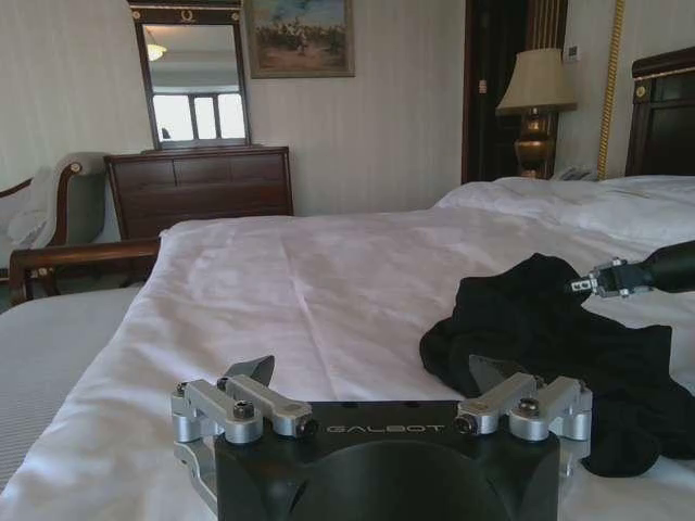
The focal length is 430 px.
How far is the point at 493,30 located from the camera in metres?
3.315

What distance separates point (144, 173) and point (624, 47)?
2768mm

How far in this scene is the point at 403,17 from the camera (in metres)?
3.327

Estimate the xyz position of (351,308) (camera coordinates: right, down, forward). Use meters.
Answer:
(0.003, 0.064, 0.647)

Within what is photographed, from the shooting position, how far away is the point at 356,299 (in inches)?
27.42

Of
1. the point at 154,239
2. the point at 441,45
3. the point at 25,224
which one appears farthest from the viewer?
the point at 441,45

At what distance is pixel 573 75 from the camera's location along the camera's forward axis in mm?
2404

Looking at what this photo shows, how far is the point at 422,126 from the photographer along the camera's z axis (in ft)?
11.754

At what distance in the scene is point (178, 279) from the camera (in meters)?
0.889

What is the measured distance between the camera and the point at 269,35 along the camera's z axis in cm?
311.1

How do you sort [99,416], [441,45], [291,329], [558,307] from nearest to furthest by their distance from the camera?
[99,416]
[558,307]
[291,329]
[441,45]

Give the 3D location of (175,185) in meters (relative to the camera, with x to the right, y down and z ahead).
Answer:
(-1.126, -0.529, 2.770)

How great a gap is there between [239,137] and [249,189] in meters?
0.581

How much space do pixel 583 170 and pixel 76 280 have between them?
325.0 cm

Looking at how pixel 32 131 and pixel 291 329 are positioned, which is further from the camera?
pixel 32 131

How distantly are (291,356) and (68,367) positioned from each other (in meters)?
0.637

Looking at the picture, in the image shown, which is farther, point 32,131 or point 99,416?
point 32,131

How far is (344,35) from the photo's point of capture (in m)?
3.246

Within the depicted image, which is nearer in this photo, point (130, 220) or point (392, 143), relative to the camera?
point (130, 220)

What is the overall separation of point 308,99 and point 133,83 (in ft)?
4.095

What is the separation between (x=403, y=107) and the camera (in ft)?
11.500

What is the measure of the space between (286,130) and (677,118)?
8.052 ft

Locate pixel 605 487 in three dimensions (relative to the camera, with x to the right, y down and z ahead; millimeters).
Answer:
(192, 166, 318)
